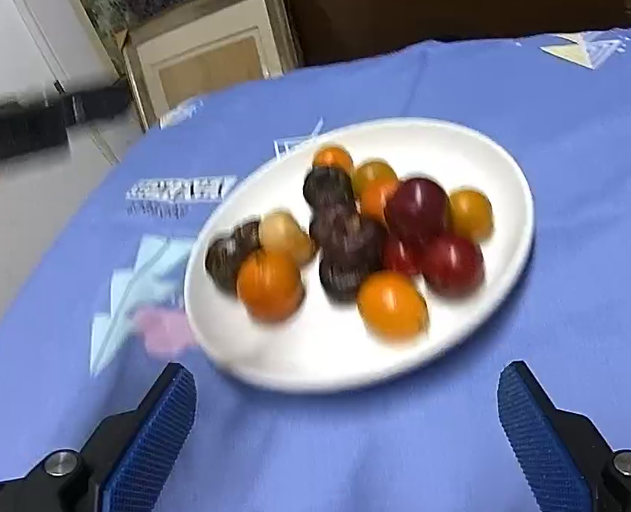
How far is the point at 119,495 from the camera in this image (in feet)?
0.25

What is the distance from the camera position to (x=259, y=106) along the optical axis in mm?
608

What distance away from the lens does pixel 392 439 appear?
9.37 inches

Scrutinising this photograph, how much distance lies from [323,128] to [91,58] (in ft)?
4.07

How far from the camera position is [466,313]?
0.832 feet

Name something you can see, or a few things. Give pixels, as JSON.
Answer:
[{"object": "plate", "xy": [346, 367]}]

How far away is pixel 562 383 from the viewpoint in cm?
21.7

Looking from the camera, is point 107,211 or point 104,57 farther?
point 104,57

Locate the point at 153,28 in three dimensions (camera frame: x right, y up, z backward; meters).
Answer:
(-0.514, 0.698, -1.273)

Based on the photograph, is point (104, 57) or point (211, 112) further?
point (104, 57)

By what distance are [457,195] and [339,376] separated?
0.14 metres

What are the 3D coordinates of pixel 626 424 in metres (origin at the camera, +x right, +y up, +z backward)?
(0.153, -0.086, -0.186)

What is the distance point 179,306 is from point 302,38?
3.240 ft

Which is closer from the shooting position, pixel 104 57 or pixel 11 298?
pixel 11 298

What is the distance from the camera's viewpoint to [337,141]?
413mm

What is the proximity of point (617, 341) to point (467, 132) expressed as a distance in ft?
0.65

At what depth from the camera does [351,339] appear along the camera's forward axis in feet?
0.94

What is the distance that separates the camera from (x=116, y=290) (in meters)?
0.43
